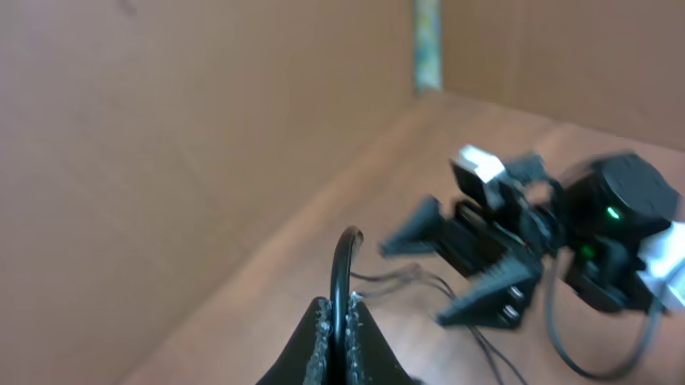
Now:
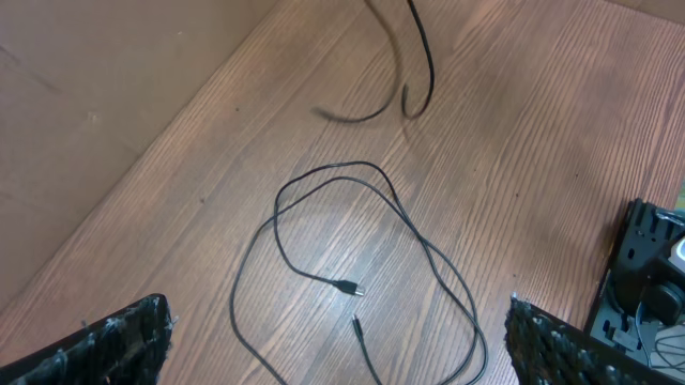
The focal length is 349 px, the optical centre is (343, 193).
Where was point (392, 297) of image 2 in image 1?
out of view
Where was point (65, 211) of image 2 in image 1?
[190, 294]
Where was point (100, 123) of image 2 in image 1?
[230, 228]
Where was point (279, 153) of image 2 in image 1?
[360, 262]
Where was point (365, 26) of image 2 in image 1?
[435, 165]
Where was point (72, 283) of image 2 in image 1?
[181, 356]
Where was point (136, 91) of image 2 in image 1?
[258, 207]
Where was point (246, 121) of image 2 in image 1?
[335, 234]
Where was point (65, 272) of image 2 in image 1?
[178, 345]
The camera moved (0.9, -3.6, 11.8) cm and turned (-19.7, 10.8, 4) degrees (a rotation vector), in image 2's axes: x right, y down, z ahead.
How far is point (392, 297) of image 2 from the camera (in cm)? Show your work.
In image 1: out of view, so can't triangulate
Depth by eye ≈ 50.9 cm
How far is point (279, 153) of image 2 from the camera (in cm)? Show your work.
In image 1: (360, 262)
Lens distortion: small
Without the rotation = (360, 262) rotated by (19.7, -10.8, -4) degrees = (294, 142)
Disparity in x = 294 − 279 = 15 px
Pixels from centre = 294 − 343 = -49 px
Depth = (focal length × move right − pixels from centre × move ahead) ÷ disparity = (349 × 0.9 − (-49) × 11.8) ÷ 15 = (314.1 − (-578.2)) ÷ 15 = 892.3 ÷ 15 = 59.5 cm
